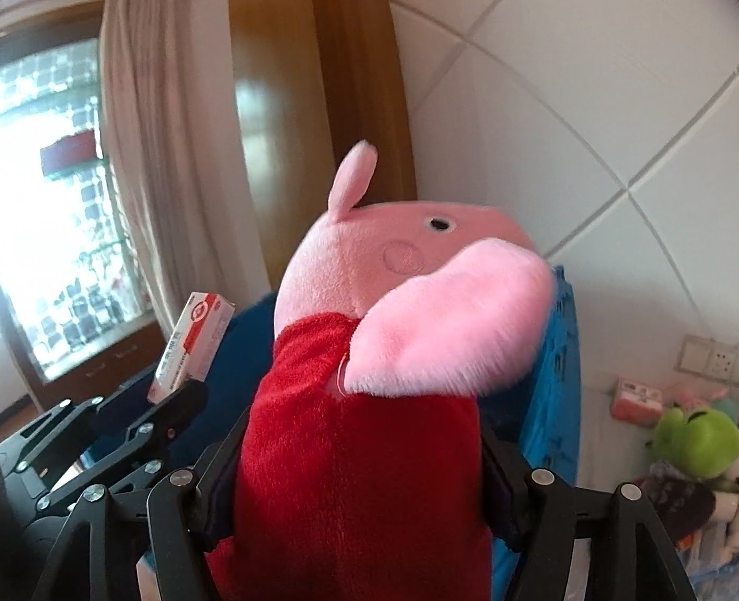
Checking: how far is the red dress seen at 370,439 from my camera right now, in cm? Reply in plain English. That's 7.6 centimetres.
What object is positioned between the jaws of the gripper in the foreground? A pink pig plush toy in red clothing
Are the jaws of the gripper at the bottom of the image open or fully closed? Open, with the jaws apart
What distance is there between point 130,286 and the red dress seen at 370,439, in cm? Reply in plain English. It's about 165.8 centimetres.
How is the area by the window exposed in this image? The window area is very bright and overexposed.
